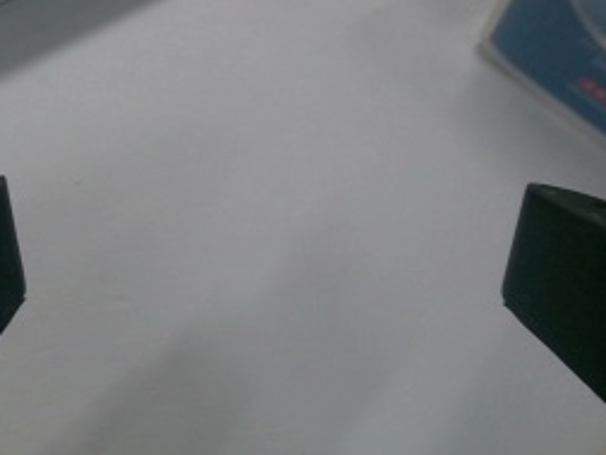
1. Can you tell me which is farther away, the spot at 312,255 or the spot at 477,183?
A. the spot at 477,183 B. the spot at 312,255
A. the spot at 477,183
2. What is the distance between the camera and the spot at 305,334?
A. 25.2 centimeters B. 40.7 centimeters C. 15.5 centimeters
C. 15.5 centimeters
3. How much distance separates the camera from the spot at 403,422?
A. 3.8 centimeters B. 14.8 centimeters C. 7.5 centimeters
B. 14.8 centimeters
4. Quick one: depth of the spot at 326,257?
A. 6.0 centimeters B. 3.5 centimeters C. 10.1 centimeters D. 17.1 centimeters
D. 17.1 centimeters
5. What's the distance to the spot at 458,343 from the camera position?
A. 25.4 centimeters B. 16.5 centimeters C. 10.7 centimeters
B. 16.5 centimeters
6. Along the viewing direction, how far away is the spot at 149,259?
A. 15.8 centimeters B. 5.3 centimeters C. 27.0 centimeters D. 9.2 centimeters
A. 15.8 centimeters
